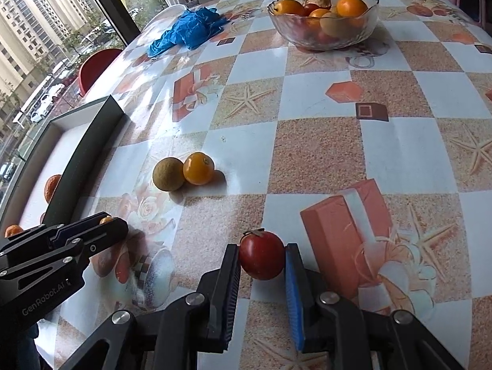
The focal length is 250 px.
I need the width of the small orange fruit located at (198, 170). Use millimeters. -> 22 millimetres
Checking: how far is the small orange fruit located at (198, 170) from the tan fruit located at (167, 172) (millimeters)? -> 25 millimetres
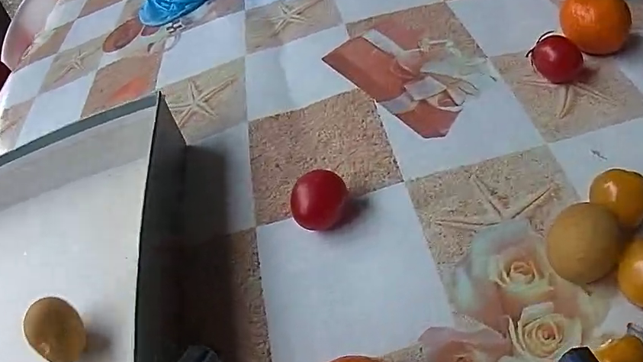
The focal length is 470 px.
I need the width of the red tomato located at (317, 195). Use millimeters. -> 21 millimetres
Checking: how far is the tan fruit located at (55, 330) from the red tomato located at (317, 195) (millimeters)? -> 113 millimetres
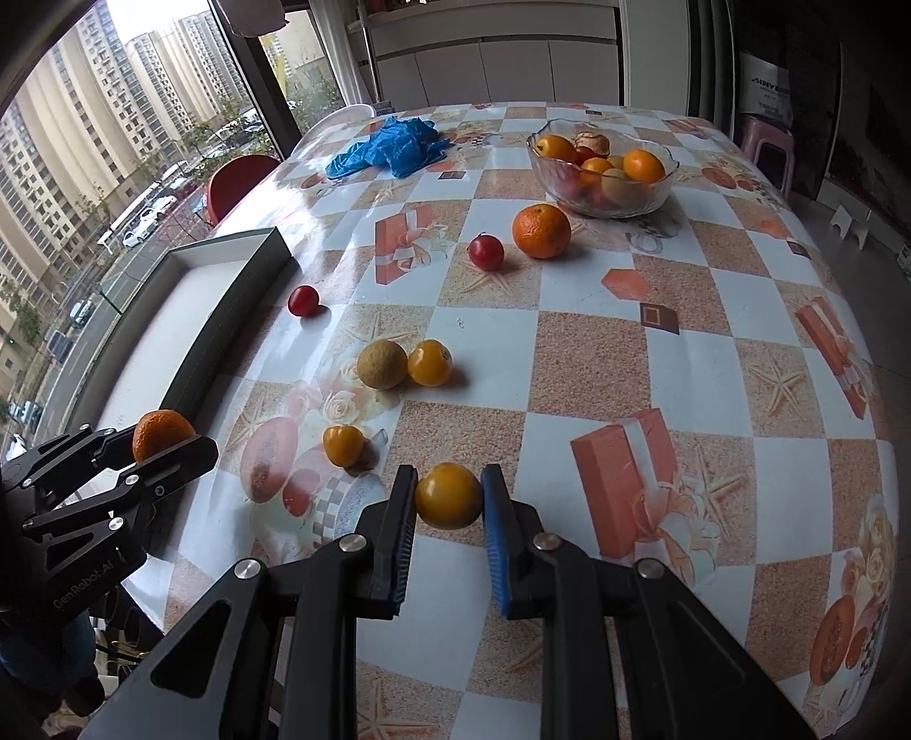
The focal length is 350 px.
I need the width of the tan round fruit located at (381, 361). Use millimeters. -> 26 millimetres
Checking: how far is the tan round fruit located at (381, 361) from the blue cloth located at (409, 145) (millimeters)? -> 294 millimetres
